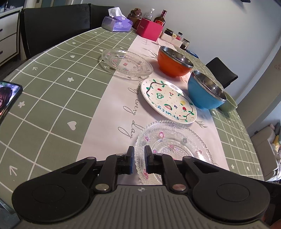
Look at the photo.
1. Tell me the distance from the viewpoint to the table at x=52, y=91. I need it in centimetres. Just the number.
18.8
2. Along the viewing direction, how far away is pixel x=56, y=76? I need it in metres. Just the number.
0.212
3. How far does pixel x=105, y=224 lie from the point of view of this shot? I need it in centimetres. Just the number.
3.6
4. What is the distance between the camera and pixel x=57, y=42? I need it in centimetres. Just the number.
31.4
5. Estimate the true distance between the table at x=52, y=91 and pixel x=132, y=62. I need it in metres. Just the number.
0.249
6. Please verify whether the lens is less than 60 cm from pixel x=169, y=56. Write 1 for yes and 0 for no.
1
